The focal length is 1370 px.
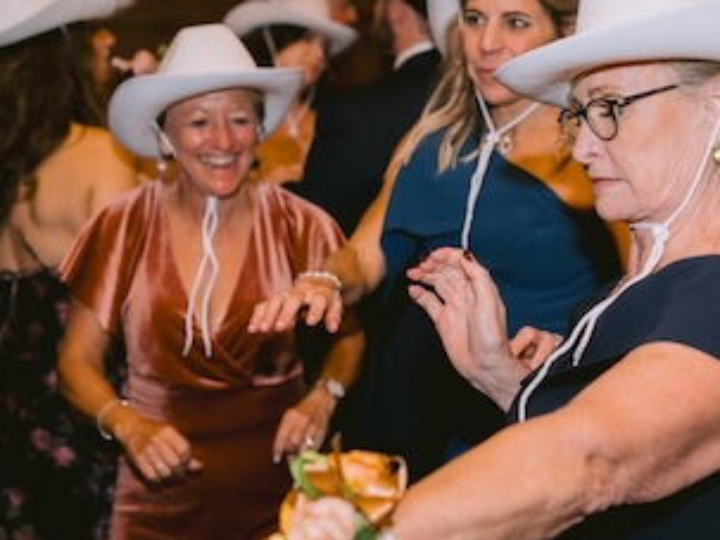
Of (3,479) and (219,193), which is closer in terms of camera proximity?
(219,193)

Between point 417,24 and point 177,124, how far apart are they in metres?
1.37

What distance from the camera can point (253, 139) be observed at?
326 centimetres

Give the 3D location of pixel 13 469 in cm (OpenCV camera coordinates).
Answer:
(-94, 54, 376)

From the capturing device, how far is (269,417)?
3.29 meters

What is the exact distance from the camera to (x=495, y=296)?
2.17 meters

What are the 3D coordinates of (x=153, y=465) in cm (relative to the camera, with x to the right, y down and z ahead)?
(-45, 42, 299)

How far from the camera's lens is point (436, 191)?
10.3ft

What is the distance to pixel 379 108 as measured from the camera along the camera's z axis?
4.02 meters

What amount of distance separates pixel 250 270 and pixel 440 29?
2.44 ft

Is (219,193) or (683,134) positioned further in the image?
(219,193)

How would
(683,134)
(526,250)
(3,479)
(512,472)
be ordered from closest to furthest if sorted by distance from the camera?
(512,472) → (683,134) → (526,250) → (3,479)

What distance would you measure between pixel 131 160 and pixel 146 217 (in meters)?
0.90

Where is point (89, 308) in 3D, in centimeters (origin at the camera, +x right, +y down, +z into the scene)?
(-64, 9, 325)

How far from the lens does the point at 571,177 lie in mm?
3069

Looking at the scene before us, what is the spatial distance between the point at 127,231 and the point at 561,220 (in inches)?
40.6

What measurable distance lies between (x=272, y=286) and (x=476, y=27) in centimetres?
77

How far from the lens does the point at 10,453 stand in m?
3.76

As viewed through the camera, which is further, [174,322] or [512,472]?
[174,322]

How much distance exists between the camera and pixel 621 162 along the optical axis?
1901 mm

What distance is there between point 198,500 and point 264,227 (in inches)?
25.9

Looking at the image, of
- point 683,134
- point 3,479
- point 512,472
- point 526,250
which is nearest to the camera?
point 512,472

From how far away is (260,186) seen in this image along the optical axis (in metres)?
3.40
